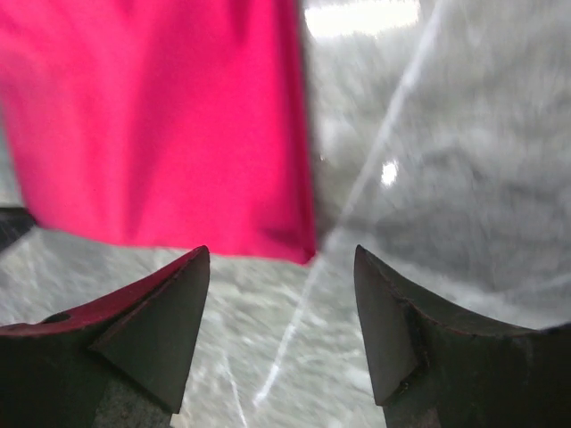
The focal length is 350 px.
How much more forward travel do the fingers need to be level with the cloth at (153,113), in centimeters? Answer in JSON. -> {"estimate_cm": 6.0}
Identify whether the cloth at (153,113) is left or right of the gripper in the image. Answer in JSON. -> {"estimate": "left"}
